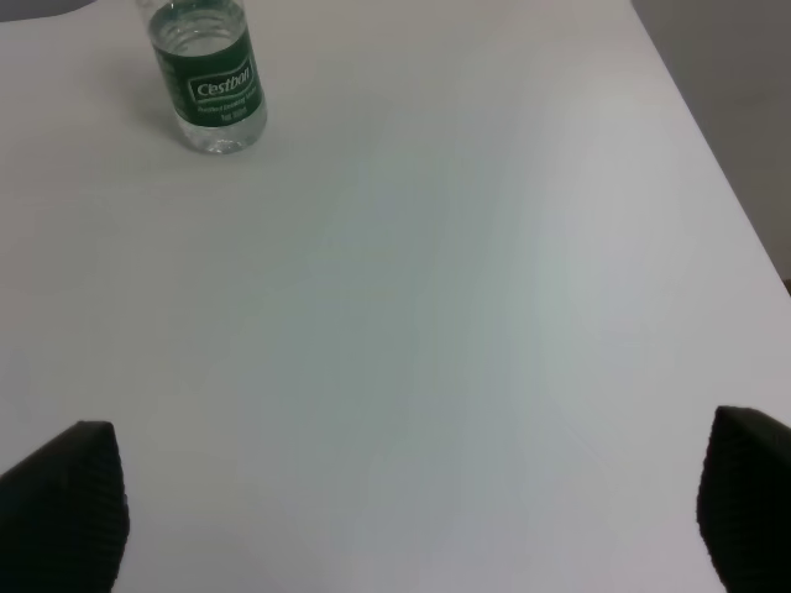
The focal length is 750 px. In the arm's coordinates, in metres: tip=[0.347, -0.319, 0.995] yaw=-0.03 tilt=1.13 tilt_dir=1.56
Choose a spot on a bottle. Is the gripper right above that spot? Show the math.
Bottle: pixel (211, 80)
Where the gripper would land: below the picture
Error right in the picture: about -0.106 m
Error up in the picture: about 0.332 m
Picture right, in the arm's axes = (cos(yaw), sin(yaw)) = (cos(-0.03), sin(-0.03)) = (1.000, -0.030)
Picture up, in the arm's axes = (-sin(yaw), cos(yaw)) = (0.030, 1.000)
Move = error right * picture right + error up * picture up = -0.106 * (1.000, -0.030) + 0.332 * (0.030, 1.000) = (-0.096, 0.335) m
New position = tip + move = (0.347, -0.319) + (-0.096, 0.335) = (0.251, 0.016) m
Length of the move = sqrt((-0.096)^2 + 0.335^2) = 0.348 m
Lined up (within 0.02 m)? 0.348 >= 0.02, so no
